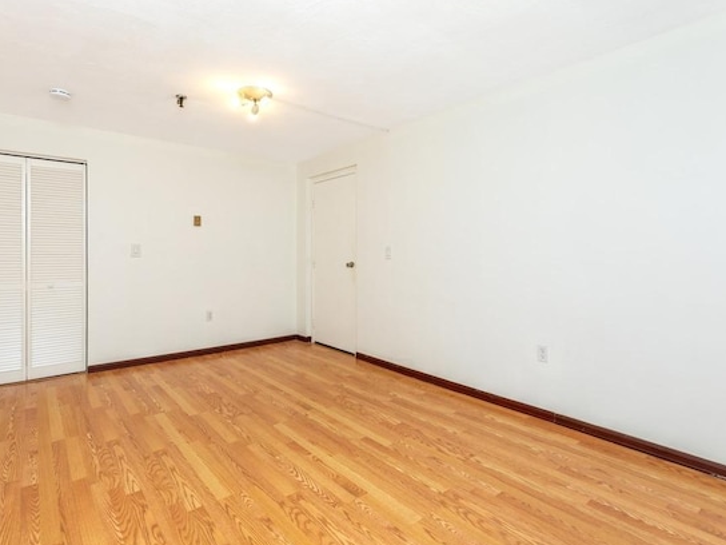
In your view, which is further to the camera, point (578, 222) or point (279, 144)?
point (279, 144)

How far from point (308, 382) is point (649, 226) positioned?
8.70 feet

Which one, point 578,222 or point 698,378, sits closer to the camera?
point 698,378

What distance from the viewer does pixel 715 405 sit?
2182 millimetres

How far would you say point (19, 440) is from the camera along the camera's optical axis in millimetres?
2267

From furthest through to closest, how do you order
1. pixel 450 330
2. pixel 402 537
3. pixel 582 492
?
pixel 450 330 → pixel 582 492 → pixel 402 537

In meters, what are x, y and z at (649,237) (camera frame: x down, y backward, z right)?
(-0.20, -2.36, 1.61)

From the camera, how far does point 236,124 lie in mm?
3555

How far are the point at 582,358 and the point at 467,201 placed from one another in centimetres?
139

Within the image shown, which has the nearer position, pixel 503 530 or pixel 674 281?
pixel 503 530

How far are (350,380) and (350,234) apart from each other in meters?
1.61

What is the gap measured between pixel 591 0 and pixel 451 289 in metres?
2.03

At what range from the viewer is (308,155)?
15.5 ft

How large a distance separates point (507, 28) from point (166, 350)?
403 centimetres

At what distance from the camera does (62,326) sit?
11.5ft

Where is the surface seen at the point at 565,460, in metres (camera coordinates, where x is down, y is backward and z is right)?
(1.03, -2.27, 1.10)

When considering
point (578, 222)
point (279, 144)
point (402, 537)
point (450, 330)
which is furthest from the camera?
point (279, 144)

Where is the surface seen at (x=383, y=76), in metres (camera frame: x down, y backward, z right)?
(-1.30, -2.68, 0.13)

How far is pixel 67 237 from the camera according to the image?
3.51 m

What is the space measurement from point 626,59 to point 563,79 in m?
0.34

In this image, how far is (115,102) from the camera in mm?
2949

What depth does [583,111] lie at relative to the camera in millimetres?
2601

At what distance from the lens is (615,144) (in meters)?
2.48
